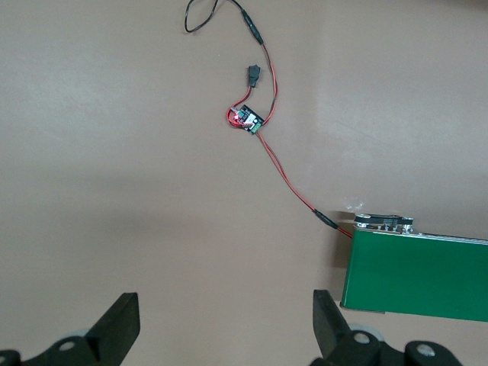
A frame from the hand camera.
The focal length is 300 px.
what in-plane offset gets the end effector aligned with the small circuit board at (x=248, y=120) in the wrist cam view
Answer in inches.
right by 0.6 inches; up by 5.9 inches

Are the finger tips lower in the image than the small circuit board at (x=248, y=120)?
yes

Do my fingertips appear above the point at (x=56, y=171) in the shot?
no

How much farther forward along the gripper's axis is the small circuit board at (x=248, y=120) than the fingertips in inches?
15.8 inches

